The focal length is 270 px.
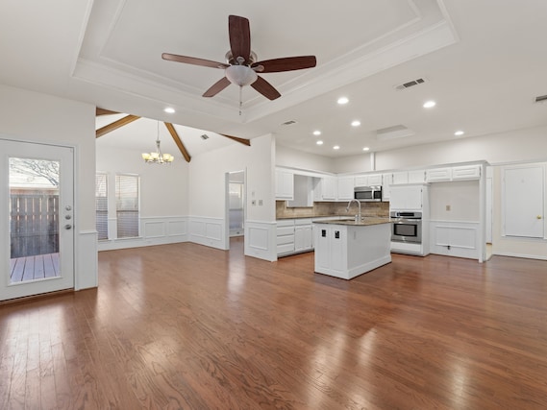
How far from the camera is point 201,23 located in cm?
272

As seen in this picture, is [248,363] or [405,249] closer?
[248,363]

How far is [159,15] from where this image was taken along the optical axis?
261 centimetres

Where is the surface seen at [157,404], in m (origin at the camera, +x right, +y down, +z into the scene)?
(-0.73, 1.26, 1.70)

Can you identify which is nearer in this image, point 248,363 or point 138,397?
point 138,397

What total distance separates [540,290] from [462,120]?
3.00m

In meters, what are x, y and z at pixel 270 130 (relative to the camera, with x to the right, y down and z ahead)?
(-0.06, -1.58, 5.74)

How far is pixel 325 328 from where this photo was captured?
8.98 ft

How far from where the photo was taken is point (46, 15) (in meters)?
2.27

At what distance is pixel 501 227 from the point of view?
21.8ft

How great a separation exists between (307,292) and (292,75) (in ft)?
9.93

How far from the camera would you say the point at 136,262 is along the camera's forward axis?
579 cm

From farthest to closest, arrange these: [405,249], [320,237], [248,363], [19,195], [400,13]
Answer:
[405,249] → [320,237] → [19,195] → [400,13] → [248,363]

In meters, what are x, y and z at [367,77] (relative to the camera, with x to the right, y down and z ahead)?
(1.14, -1.54, 3.30)

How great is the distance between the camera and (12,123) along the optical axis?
346 cm

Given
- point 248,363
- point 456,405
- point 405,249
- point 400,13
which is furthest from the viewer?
point 405,249

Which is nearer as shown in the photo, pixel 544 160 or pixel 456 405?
pixel 456 405

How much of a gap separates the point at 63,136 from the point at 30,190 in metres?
0.85

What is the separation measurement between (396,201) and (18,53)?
7.13m

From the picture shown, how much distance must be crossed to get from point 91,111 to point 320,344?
14.5ft

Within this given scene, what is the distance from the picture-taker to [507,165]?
6340 millimetres

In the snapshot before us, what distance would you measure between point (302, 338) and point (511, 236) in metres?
6.62

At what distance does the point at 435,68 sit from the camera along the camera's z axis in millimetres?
3133
